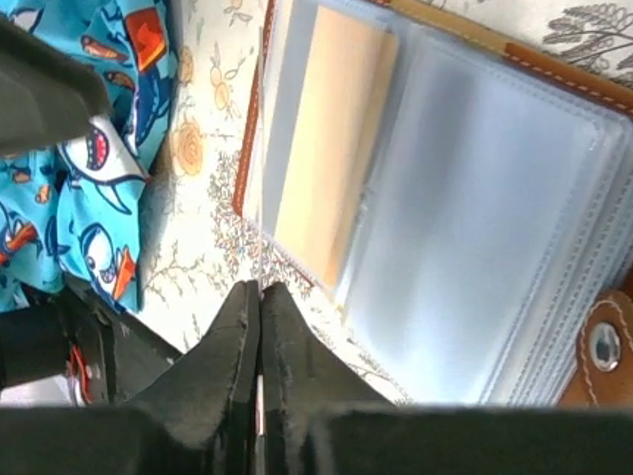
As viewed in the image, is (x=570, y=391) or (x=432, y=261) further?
(x=432, y=261)

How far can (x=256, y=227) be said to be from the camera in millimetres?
248

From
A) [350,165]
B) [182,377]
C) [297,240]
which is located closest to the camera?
[182,377]

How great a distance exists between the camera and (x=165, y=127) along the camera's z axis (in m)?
0.32

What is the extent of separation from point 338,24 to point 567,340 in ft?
0.36

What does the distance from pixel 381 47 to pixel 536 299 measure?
0.08 m

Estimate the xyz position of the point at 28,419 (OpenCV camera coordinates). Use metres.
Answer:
(-0.015, 0.009, 0.032)

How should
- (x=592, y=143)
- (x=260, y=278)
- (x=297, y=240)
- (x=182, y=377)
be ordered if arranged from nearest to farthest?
1. (x=182, y=377)
2. (x=592, y=143)
3. (x=297, y=240)
4. (x=260, y=278)

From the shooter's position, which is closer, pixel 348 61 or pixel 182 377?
pixel 182 377

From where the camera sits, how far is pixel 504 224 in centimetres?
15.2

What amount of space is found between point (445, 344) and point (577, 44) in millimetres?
81

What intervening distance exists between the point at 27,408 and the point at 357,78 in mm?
166

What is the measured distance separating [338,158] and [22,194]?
0.30 m

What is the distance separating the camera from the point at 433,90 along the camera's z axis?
0.527 ft

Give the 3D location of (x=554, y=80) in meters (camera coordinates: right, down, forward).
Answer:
(0.051, -0.034, 0.139)

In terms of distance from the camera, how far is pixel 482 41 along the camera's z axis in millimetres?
160

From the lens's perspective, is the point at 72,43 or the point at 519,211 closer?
the point at 519,211

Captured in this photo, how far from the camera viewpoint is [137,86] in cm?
29.9

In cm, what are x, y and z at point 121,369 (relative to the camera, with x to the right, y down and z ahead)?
(-14.2, 9.5, 45.2)

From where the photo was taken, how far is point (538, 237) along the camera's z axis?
14.6cm

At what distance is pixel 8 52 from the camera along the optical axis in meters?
0.16

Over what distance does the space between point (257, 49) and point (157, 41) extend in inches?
2.70

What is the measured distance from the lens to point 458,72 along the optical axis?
15.3cm
